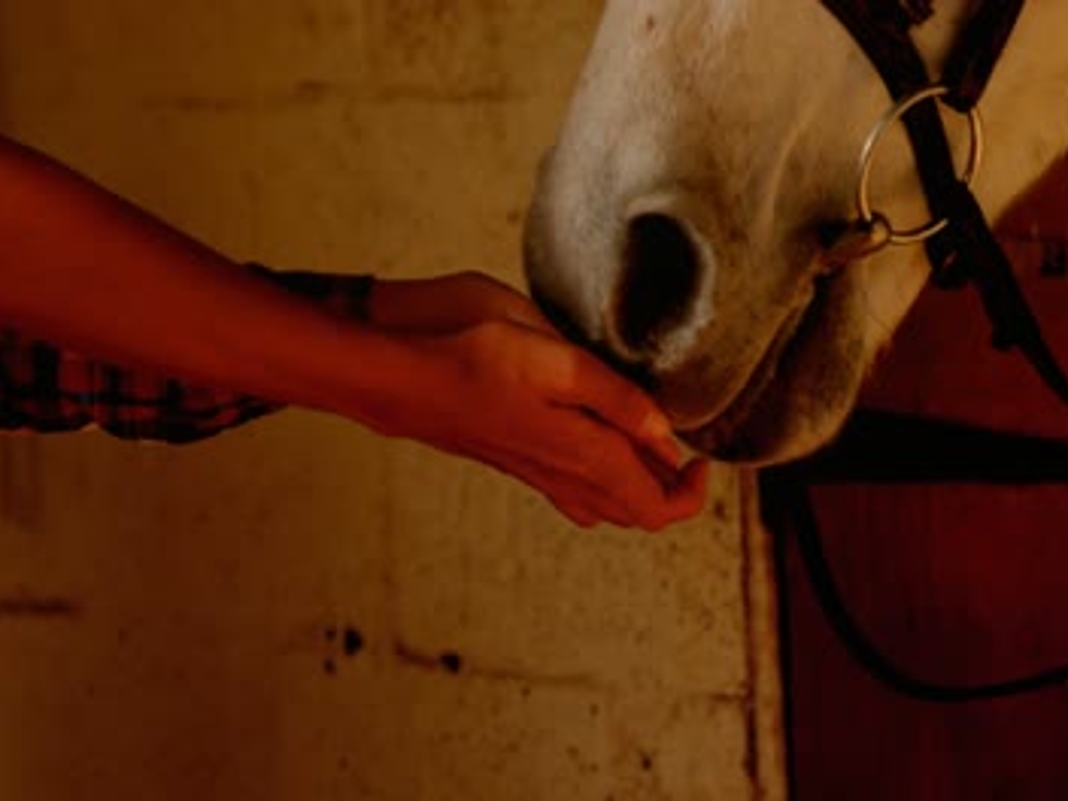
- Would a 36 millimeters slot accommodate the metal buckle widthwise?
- Nope.
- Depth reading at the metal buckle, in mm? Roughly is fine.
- The camera is 1090 millimeters from the metal buckle.
